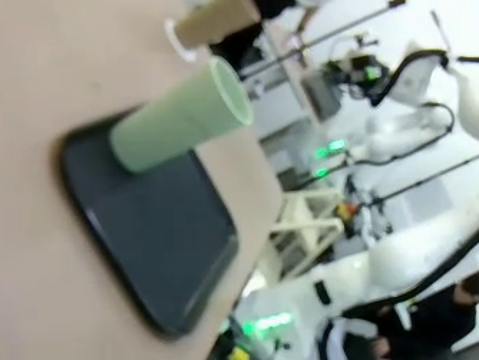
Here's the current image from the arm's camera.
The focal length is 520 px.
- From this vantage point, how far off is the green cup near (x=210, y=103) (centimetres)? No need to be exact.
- Depth: 55 centimetres.
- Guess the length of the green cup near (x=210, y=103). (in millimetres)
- It measures roughly 180 millimetres.
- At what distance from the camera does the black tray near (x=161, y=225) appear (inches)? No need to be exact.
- The depth is 26 inches.
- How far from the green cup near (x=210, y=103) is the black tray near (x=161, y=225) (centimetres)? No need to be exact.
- I'd say 18 centimetres.
